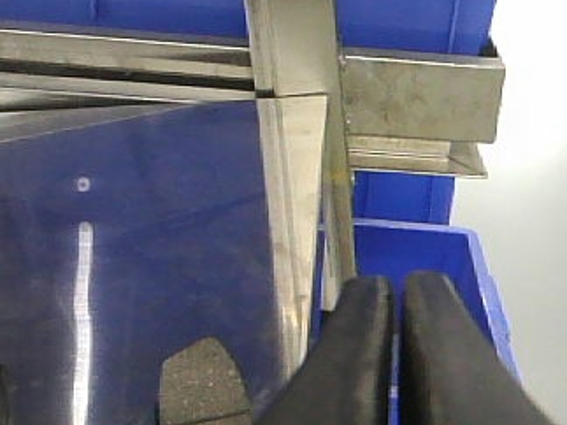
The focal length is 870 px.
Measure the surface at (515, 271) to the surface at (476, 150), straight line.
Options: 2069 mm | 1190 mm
1190 mm
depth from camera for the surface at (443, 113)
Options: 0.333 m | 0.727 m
0.727 m
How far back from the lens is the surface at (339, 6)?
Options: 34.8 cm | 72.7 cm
72.7 cm
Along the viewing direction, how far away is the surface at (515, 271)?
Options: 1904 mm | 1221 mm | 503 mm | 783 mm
1904 mm
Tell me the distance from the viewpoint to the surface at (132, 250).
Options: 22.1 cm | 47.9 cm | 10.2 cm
47.9 cm
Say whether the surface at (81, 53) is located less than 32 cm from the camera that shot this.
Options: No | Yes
No
